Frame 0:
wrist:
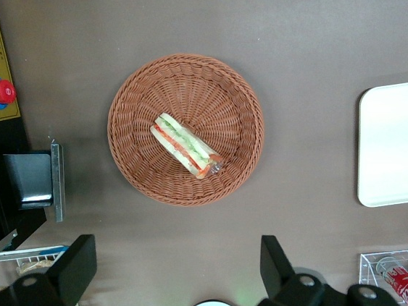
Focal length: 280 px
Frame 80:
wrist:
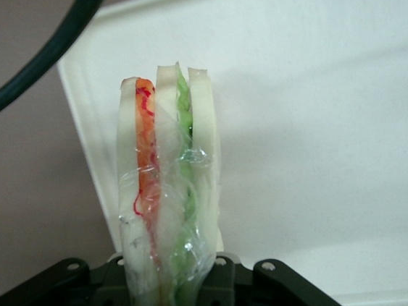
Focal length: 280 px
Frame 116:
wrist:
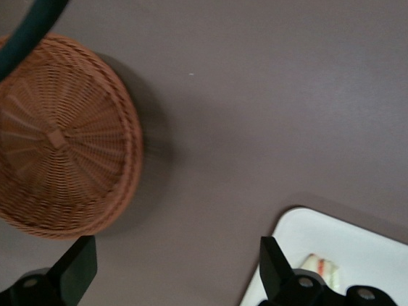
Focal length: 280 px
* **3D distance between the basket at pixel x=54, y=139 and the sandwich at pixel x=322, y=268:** 0.440 meters
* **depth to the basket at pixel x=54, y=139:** 0.421 meters
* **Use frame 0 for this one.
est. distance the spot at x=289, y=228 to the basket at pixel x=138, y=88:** 0.454 meters
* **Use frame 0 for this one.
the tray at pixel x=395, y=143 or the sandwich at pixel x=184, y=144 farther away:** the tray
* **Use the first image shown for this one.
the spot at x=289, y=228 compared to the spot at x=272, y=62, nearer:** the spot at x=272, y=62
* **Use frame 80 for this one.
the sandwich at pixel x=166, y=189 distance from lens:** 0.101 meters
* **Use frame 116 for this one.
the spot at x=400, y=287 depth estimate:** 0.405 meters
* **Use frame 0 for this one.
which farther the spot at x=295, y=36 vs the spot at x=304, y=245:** the spot at x=304, y=245
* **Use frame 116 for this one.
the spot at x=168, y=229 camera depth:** 0.444 meters
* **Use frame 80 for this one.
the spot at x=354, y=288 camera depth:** 0.226 meters
